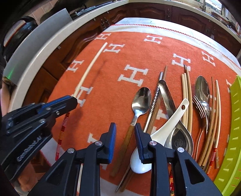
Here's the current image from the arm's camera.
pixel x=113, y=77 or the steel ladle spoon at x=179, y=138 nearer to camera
The steel ladle spoon at x=179, y=138
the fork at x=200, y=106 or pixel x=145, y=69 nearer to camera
The fork at x=200, y=106
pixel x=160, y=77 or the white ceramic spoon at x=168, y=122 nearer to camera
The white ceramic spoon at x=168, y=122
